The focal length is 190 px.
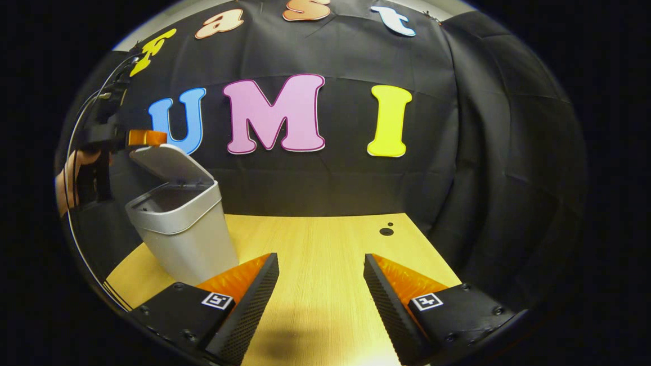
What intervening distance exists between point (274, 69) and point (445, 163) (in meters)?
0.811

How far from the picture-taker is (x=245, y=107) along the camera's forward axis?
51.3cm

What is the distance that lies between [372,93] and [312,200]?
516 millimetres

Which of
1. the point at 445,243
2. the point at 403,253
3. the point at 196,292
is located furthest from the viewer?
the point at 445,243

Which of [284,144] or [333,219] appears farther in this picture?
[333,219]

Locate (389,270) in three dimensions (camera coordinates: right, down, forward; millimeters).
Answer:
(47, 72, 110)

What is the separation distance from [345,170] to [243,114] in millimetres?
428

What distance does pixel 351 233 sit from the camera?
63.7cm

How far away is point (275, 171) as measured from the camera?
63.5cm

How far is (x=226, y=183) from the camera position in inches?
25.39

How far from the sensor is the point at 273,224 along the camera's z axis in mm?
688

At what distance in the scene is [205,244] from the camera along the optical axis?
0.295 m

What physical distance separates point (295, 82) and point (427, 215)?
864 millimetres

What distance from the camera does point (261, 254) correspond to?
0.502m

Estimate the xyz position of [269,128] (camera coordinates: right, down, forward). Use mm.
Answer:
(-186, -208, 554)

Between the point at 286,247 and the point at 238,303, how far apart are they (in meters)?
0.518

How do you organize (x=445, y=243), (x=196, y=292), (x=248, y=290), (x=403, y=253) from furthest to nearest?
(x=445, y=243) → (x=403, y=253) → (x=248, y=290) → (x=196, y=292)

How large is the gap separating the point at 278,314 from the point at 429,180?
778 millimetres

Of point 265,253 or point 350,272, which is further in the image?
point 265,253

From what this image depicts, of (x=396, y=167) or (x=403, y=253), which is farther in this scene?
(x=396, y=167)

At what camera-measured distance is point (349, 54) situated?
481mm

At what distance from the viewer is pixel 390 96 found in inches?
21.56

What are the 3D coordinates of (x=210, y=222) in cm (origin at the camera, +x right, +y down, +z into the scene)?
(-25.1, 9.8, 32.7)
